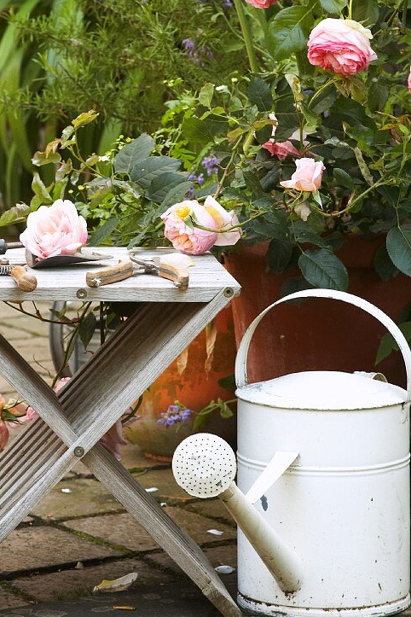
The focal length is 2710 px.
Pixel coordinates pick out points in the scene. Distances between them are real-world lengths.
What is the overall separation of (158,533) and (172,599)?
0.35 m

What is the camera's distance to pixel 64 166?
5.08m

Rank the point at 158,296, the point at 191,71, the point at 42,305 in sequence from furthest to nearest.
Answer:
the point at 42,305, the point at 191,71, the point at 158,296

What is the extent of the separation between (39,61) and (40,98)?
0.36 metres

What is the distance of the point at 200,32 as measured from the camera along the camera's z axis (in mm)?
6586

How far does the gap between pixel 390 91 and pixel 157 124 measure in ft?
5.33

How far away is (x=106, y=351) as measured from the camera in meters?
5.15

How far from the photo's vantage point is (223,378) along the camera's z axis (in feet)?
18.4

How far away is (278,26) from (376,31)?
0.39m

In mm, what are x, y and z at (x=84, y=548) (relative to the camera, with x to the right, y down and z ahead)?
(-239, 475, 5382)

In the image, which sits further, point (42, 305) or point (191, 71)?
point (42, 305)

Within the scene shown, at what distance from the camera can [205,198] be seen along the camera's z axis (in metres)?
4.98

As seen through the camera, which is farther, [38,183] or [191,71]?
[191,71]

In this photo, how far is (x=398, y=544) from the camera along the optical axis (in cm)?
463

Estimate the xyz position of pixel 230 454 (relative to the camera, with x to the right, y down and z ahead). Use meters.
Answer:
(0.04, 0.22, 4.05)

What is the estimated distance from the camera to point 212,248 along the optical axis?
521cm

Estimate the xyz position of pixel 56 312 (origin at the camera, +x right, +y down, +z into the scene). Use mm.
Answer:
(-330, 9, 6013)

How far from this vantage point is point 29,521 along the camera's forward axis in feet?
18.7

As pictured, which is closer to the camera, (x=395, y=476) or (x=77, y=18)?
(x=395, y=476)

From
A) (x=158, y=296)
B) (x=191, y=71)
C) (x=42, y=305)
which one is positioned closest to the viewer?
(x=158, y=296)

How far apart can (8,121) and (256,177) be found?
621 cm

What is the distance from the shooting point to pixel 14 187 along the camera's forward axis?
35.9 ft

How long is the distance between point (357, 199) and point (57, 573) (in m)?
0.95
